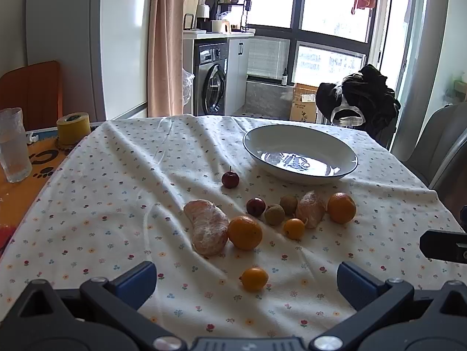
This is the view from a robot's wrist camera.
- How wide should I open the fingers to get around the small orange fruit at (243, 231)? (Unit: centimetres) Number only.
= 3.4
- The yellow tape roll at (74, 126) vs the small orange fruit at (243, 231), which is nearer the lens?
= small orange fruit
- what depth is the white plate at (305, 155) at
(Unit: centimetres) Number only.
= 51.8
